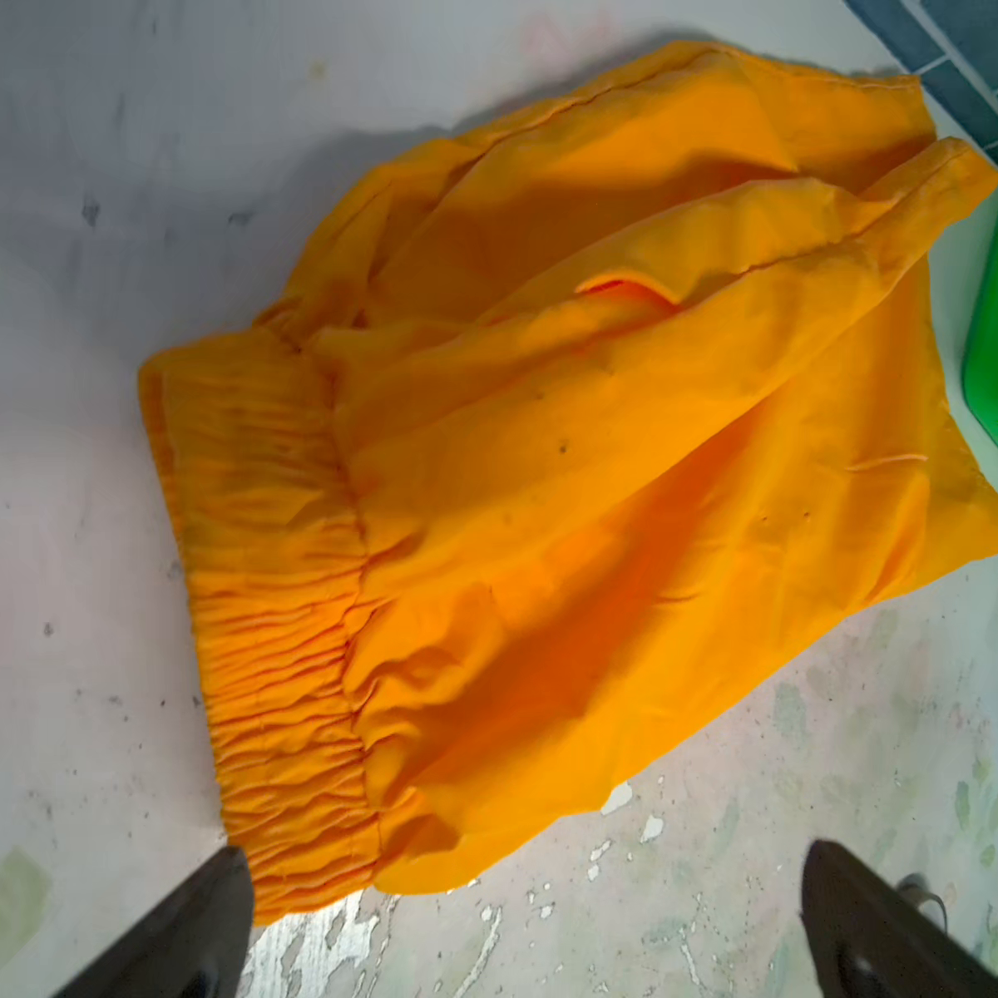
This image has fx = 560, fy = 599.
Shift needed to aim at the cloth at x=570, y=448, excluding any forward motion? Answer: The move is 1.6 cm to the right and 3.4 cm up.
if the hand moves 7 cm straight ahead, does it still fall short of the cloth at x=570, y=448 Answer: yes
